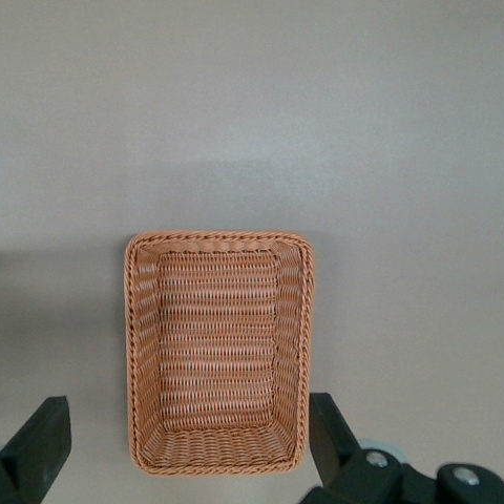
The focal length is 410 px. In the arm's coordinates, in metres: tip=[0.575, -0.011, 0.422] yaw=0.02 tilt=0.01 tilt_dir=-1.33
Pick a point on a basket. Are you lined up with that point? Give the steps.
Basket: pixel (219, 299)
Where the gripper would land: (205, 259)
Error right in the image ≈ 0.020 m
Error up in the image ≈ -0.059 m
Image right, in the arm's axes = (cos(yaw), sin(yaw)) = (cos(0.02), sin(0.02)) = (1.000, 0.020)
Image up, in the arm's axes = (-sin(yaw), cos(yaw)) = (-0.020, 1.000)
Move = error right * image right + error up * image up = 0.020 * (1.000, 0.020) + (-0.059) * (-0.020, 1.000) = (0.021, -0.059) m
New position = tip + move = (0.575, -0.011) + (0.021, -0.059) = (0.596, -0.070) m
Length of the move = sqrt(0.021^2 + (-0.059)^2) = 0.063 m
Lined up (within 0.02 m)? 0.063 >= 0.02, so no
